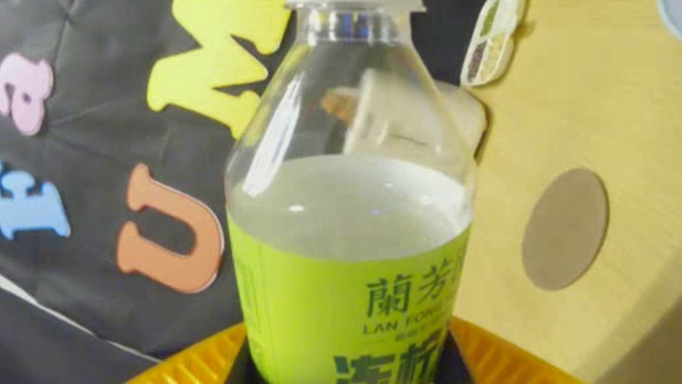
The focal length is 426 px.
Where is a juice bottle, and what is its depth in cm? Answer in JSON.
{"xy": [350, 220], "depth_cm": 7.9}
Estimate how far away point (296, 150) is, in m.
0.083
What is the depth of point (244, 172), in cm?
8.7
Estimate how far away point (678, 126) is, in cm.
21.3
